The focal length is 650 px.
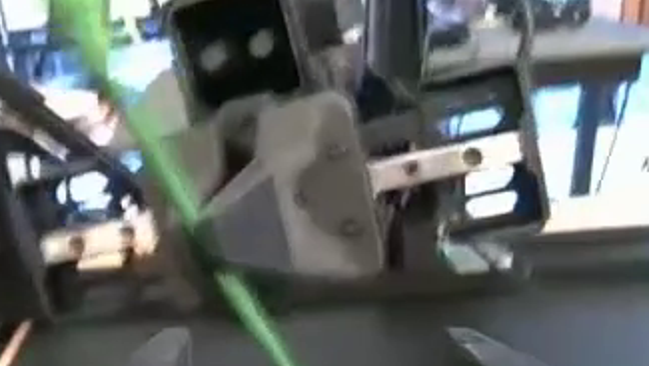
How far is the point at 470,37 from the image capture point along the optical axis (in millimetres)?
932

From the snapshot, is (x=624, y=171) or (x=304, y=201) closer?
(x=304, y=201)

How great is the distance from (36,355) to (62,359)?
26 mm

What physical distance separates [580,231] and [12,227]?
1.698ft

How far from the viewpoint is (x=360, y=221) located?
193 mm

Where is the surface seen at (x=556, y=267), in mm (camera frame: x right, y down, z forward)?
(199, 74, 574)

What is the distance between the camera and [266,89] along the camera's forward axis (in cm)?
23.3

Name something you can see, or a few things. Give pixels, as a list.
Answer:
- green leaf (188, 203)

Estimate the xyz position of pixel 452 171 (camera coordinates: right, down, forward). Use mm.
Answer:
(40, -3, 211)

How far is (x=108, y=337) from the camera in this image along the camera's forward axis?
52.6 centimetres

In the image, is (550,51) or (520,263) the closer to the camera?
(520,263)

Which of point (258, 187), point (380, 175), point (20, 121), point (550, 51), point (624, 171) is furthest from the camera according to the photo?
point (624, 171)

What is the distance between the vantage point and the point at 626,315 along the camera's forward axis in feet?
1.73

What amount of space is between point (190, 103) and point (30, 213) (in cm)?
37.9

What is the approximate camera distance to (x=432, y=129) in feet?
0.72

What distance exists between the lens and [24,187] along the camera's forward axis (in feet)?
1.76

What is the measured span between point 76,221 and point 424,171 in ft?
1.34

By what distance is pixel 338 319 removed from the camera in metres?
0.54
